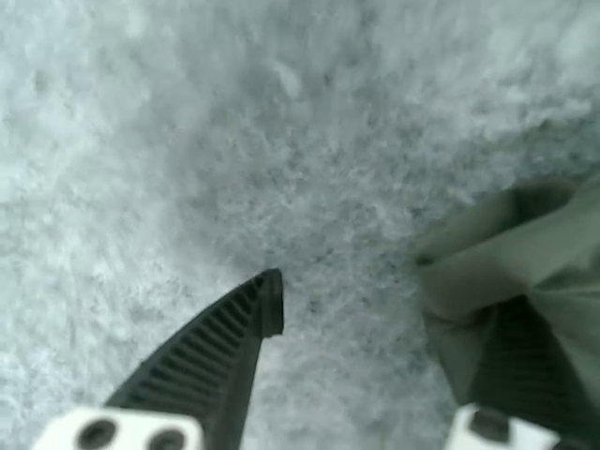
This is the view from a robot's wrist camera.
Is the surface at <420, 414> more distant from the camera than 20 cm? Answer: No.
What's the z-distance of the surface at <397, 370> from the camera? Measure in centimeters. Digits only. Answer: 12.6
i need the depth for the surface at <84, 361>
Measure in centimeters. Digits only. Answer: 13.3
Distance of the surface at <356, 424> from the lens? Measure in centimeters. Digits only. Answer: 13.1
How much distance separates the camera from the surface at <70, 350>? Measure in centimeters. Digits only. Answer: 13.3
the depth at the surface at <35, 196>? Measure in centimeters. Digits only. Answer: 12.4
